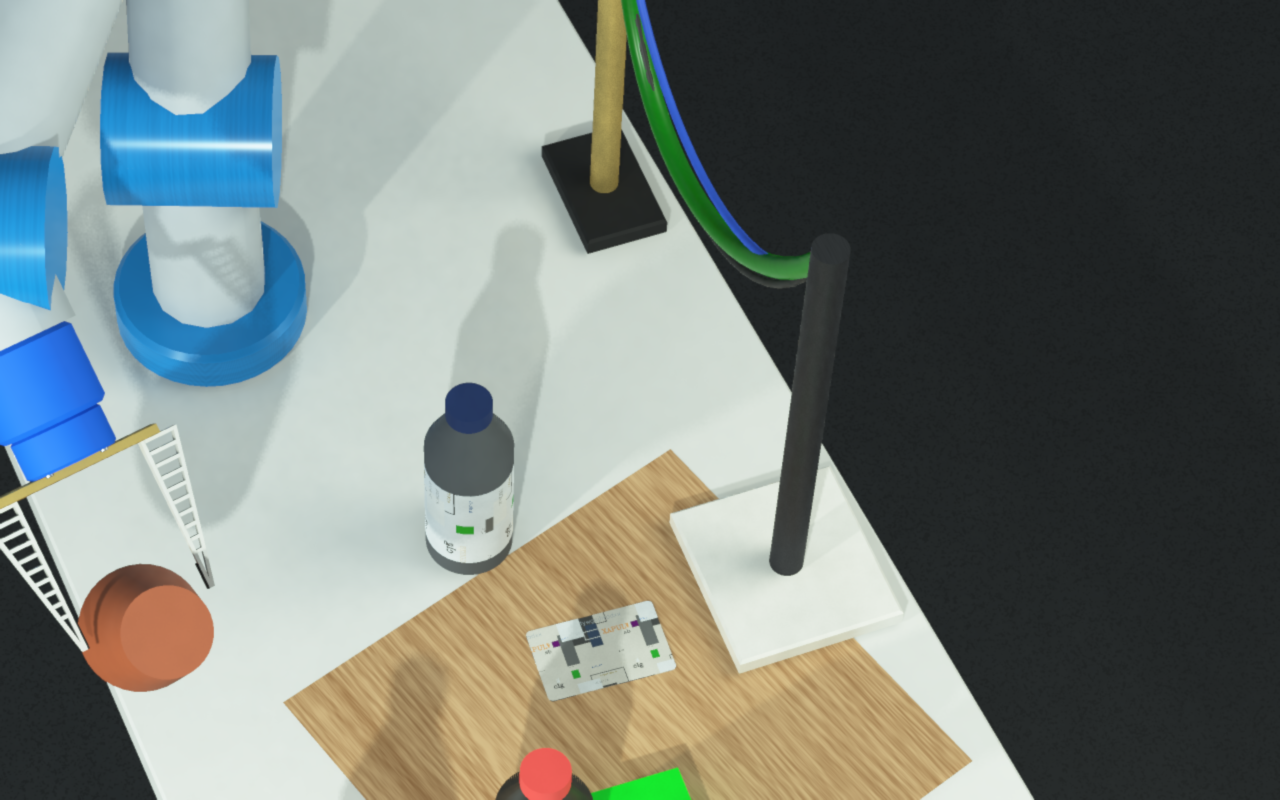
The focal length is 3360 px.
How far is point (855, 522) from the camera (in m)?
2.218
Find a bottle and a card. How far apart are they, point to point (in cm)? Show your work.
Bottle: pixel (469, 483), depth ≈ 211.2 cm
Card: pixel (600, 651), depth ≈ 217.0 cm
Difference across the image ≈ 13.7 cm
Depth difference = 217.0 − 211.2 = 5.8 cm
Distance = √(difference across the image² + depth difference²) = √(13.7² + 5.8²) = 14.9 cm
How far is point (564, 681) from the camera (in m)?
2.156
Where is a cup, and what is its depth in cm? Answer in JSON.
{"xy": [145, 628], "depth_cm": 187.3}
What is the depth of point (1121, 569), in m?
3.120
